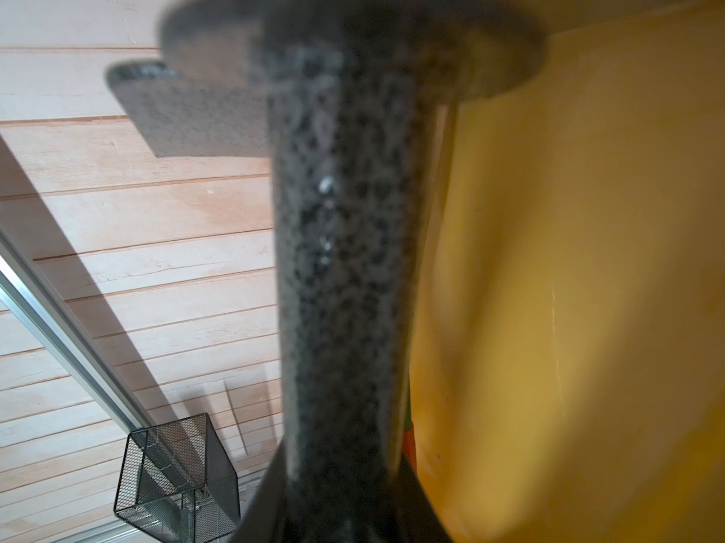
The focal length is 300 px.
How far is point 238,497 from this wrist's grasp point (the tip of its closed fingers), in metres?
0.806

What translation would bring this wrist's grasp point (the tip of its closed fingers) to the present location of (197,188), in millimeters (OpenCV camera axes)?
(-188, -141, 246)

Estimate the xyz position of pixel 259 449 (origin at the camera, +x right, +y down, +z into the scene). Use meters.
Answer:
(-0.277, 0.442, 0.795)

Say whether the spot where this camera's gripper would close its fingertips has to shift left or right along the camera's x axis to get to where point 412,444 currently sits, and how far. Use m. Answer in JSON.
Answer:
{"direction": "right", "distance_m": 0.052}

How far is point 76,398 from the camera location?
18.89 inches

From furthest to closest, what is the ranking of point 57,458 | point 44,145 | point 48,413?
point 57,458 > point 48,413 > point 44,145

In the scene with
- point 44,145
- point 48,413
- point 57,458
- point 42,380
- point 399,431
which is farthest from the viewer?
point 57,458

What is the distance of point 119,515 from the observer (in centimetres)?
43.0

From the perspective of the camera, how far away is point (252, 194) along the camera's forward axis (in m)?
0.370

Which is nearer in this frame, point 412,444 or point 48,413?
point 412,444

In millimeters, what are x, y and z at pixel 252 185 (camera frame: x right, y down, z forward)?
(-136, -98, 362)

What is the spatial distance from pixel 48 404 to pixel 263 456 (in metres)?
0.514

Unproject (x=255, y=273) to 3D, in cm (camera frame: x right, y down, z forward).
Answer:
(-16.1, 0.2, 44.3)

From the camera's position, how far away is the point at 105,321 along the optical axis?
40.8 centimetres

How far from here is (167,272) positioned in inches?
15.55

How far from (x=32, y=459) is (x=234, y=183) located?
2.159 feet

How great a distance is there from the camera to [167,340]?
1.534 feet

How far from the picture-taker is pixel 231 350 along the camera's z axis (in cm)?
53.0

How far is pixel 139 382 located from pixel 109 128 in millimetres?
410

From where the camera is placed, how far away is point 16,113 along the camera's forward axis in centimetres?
24.9

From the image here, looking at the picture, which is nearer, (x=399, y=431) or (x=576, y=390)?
(x=399, y=431)

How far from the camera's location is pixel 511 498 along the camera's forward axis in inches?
7.24

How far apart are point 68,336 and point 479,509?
18.23 inches

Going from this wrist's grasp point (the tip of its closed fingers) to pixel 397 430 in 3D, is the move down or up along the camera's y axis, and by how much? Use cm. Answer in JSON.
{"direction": "up", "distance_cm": 2.1}

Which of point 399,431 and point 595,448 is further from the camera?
point 595,448

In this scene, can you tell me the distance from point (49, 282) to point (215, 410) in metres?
0.401

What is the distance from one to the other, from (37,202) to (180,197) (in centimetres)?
13.7
